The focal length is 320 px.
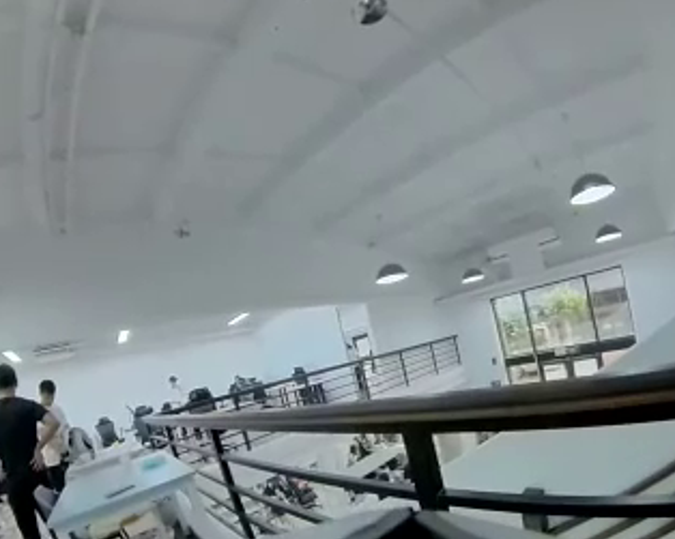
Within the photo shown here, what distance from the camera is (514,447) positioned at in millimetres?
1638

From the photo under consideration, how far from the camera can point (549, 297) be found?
5.456 m

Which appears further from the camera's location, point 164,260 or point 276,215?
point 276,215

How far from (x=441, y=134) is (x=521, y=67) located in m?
1.231

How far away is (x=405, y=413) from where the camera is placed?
0.595 m

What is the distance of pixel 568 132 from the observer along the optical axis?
12.334 ft

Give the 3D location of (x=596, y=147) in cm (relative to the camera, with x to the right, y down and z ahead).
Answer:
(367.0, -209.7, 397.3)

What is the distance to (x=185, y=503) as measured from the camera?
2247 mm

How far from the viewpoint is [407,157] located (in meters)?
4.346

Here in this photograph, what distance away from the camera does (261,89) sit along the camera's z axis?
3.033 m

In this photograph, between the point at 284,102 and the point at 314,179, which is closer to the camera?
the point at 284,102

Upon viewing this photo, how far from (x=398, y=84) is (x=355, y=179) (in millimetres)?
1667

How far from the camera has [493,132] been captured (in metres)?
3.821

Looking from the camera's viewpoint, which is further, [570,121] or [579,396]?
[570,121]

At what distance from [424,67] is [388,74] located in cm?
34.9

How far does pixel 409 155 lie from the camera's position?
169.68 inches

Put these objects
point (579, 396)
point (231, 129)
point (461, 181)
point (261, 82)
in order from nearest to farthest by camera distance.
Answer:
point (579, 396) → point (261, 82) → point (231, 129) → point (461, 181)

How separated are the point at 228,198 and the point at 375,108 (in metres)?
2.226

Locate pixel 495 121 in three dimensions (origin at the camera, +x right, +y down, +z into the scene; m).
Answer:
(1.814, -1.921, 3.709)

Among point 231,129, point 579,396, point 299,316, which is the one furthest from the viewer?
point 299,316

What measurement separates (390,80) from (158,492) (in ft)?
12.054

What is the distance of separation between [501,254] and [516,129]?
278.9 cm

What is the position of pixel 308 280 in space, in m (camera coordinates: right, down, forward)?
(-0.484, 0.170, 5.574)
